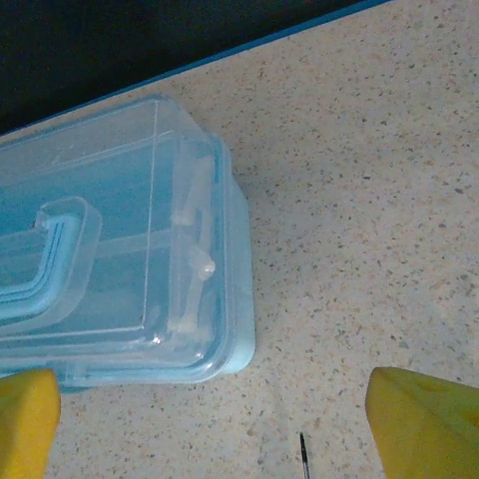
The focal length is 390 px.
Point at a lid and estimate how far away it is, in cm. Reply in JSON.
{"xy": [61, 248], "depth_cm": 20.4}
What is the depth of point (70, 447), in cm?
29.7
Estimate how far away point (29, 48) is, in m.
0.39
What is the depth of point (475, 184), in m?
0.25
